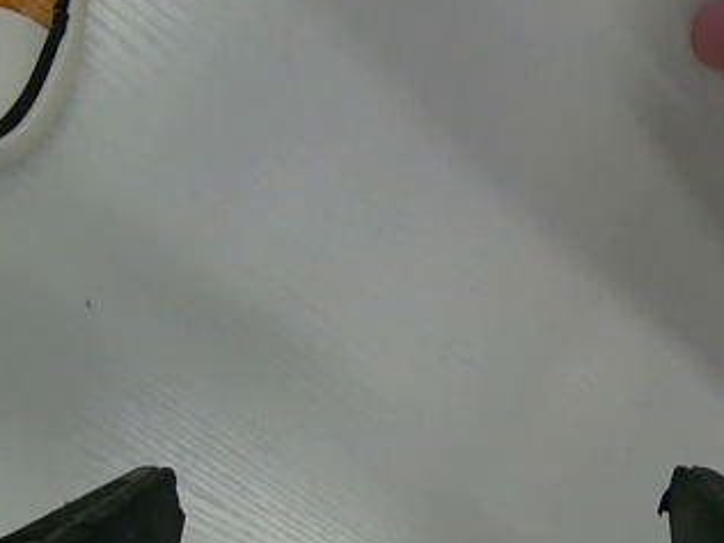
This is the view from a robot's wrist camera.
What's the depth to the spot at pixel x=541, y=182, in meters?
approx. 0.385 meters
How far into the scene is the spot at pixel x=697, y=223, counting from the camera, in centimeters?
approx. 41.6 centimeters
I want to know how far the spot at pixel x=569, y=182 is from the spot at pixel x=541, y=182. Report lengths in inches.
approx. 0.5 inches
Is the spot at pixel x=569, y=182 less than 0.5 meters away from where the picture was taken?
yep
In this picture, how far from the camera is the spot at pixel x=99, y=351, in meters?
approx. 0.340 meters
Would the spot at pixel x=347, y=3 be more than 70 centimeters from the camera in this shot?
nope
